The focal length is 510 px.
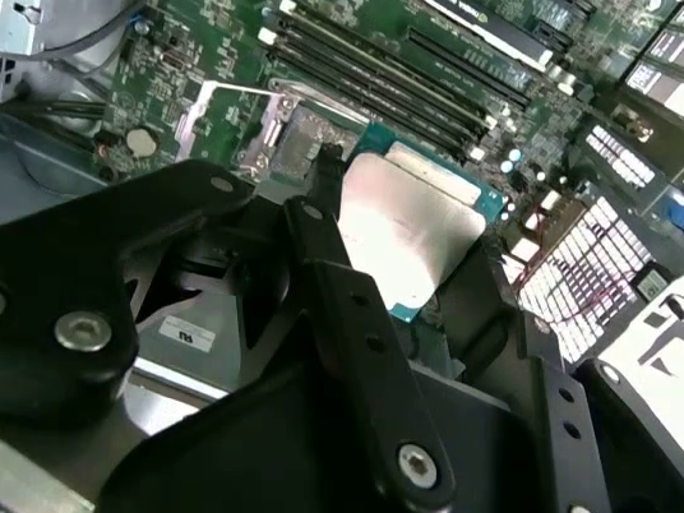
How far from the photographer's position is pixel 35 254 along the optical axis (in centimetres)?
6.9

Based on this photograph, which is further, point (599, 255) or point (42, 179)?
point (42, 179)

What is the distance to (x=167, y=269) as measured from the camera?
10.0 cm

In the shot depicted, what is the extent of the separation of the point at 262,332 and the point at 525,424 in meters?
0.053

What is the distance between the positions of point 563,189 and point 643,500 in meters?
0.285

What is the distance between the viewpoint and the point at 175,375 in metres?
0.260

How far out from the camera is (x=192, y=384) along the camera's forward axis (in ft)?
0.861

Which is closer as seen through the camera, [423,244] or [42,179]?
[423,244]

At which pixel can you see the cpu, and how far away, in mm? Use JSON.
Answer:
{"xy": [410, 225], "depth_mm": 144}

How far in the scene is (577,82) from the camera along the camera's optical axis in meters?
0.310

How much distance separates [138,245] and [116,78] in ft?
0.987

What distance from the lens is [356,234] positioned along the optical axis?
0.146m

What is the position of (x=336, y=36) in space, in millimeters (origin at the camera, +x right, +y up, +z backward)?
(-3, 133, -305)

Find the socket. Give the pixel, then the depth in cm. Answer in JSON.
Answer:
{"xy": [290, 141], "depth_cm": 34.3}

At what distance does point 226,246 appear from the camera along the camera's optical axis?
0.102 meters

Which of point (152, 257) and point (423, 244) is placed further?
point (423, 244)

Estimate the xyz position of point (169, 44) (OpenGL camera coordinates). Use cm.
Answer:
(-10.8, 13.3, -31.7)

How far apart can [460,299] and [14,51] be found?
0.246m

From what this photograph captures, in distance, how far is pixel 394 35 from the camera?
12.01 inches
